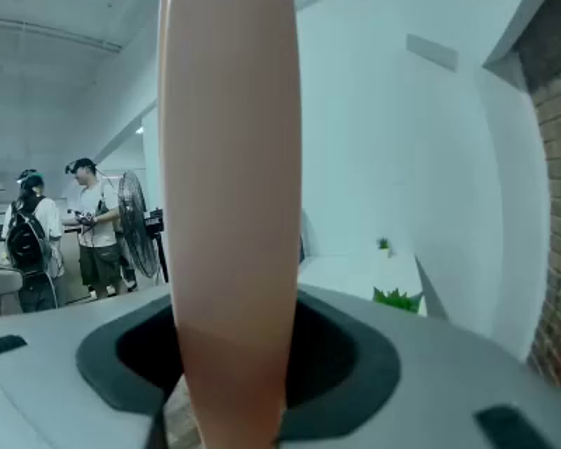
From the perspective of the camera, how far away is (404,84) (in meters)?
0.744

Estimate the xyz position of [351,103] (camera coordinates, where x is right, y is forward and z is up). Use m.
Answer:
(0.344, 0.866, 0.534)

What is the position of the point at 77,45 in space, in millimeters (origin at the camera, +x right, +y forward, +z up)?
(-2448, 1256, 2143)

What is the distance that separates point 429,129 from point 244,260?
39.53 inches

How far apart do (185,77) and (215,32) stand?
20 mm

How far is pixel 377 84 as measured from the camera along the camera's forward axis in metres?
0.793

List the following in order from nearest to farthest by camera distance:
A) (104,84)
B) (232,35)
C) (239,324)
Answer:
(232,35) → (239,324) → (104,84)

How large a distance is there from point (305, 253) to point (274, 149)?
43.08 inches

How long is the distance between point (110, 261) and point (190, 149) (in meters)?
2.179

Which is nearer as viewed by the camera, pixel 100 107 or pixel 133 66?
pixel 133 66

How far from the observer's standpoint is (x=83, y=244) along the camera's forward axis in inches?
57.14

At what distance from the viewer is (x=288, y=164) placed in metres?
0.066

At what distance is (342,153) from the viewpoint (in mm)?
941

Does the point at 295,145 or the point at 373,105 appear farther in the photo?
the point at 373,105

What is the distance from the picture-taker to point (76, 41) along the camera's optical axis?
1.164 meters

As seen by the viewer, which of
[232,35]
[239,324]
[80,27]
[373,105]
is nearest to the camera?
[232,35]

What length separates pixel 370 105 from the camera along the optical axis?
83.3 cm

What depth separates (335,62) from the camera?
0.841 meters

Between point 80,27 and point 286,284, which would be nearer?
point 286,284

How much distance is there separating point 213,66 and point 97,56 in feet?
12.802

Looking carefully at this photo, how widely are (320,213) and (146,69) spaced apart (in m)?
2.115

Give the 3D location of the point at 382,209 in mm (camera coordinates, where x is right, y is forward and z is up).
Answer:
(445, 917, 53)

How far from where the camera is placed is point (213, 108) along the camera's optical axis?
0.055 metres
